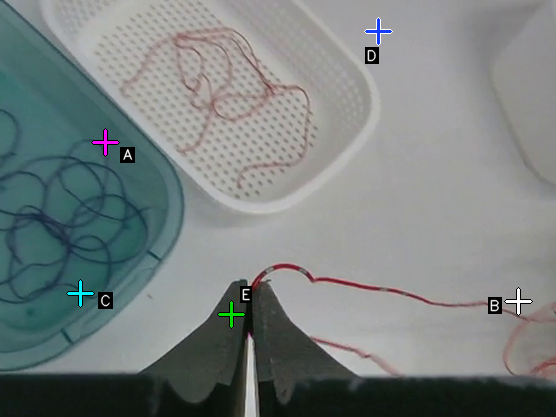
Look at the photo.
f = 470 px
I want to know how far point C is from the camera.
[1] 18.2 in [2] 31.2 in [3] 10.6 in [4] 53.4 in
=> 1
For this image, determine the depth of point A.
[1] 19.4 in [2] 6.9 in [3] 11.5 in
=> 1
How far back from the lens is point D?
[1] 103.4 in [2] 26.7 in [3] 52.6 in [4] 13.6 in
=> 2
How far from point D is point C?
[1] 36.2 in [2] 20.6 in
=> 2
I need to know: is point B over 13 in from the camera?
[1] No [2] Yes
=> 2
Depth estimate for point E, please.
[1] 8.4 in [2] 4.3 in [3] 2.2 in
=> 2
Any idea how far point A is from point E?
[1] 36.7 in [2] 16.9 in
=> 2
